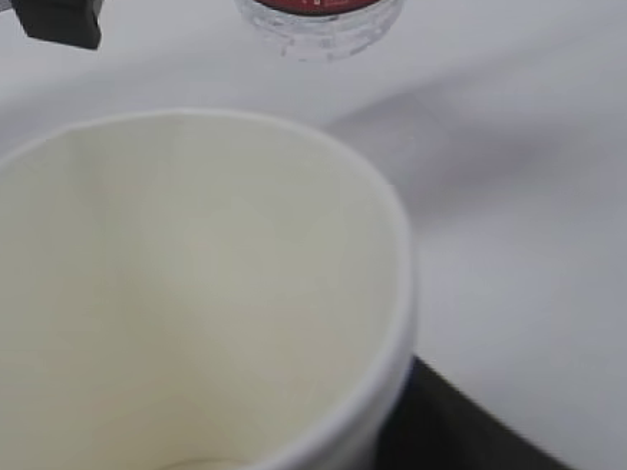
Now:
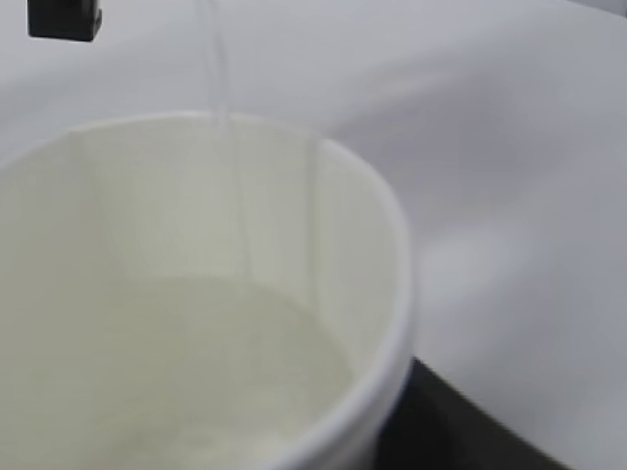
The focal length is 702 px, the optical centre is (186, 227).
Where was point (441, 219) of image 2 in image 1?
[508, 199]
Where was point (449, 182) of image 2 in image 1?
[514, 165]
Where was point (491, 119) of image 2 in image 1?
[553, 105]
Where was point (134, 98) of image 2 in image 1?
[189, 95]
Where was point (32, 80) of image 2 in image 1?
[87, 82]
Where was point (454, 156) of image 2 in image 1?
[517, 141]
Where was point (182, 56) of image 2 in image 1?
[234, 55]
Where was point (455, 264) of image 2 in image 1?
[526, 240]
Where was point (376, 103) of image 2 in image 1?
[434, 93]
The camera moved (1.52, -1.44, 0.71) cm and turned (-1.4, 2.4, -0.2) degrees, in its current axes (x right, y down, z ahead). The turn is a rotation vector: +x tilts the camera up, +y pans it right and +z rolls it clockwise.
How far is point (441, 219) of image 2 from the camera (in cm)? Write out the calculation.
Match in image 1: (508, 199)
Lens distortion: small
Without the rotation = (508, 199) rotated by (1.4, -2.4, 0.2) degrees = (474, 184)
Disparity in y = 184 − 219 = -35 px
Pixels from centre = 184 − 227 = -43 px
Depth = (focal length × move down − pixels from centre × move ahead) ÷ disparity = (702 × (-1.44) − (-43) × 0.71) ÷ (-35) = (-1010.88 − (-30.53)) ÷ (-35) = -980.35 ÷ (-35) = 28.0 cm
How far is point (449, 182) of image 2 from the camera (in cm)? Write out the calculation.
Match in image 1: (514, 165)
Lens distortion: small
Without the rotation = (514, 165) rotated by (1.4, -2.4, 0.2) degrees = (480, 150)
Disparity in y = 150 − 182 = -32 px
Pixels from centre = 150 − 227 = -77 px
Depth = (focal length × move down − pixels from centre × move ahead) ÷ disparity = (702 × (-1.44) − (-77) × 0.71) ÷ (-32) = (-1010.88 − (-54.67)) ÷ (-32) = -956.21 ÷ (-32) = 29.9 cm
